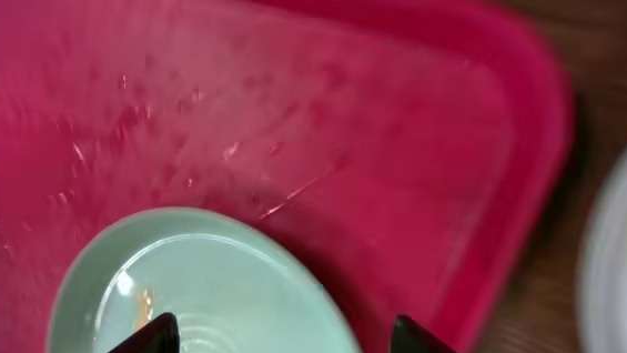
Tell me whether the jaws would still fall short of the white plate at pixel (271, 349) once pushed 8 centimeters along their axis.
No.
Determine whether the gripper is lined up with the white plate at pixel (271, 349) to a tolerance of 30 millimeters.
No.
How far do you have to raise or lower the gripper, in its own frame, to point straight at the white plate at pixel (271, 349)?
6.5 centimeters down.
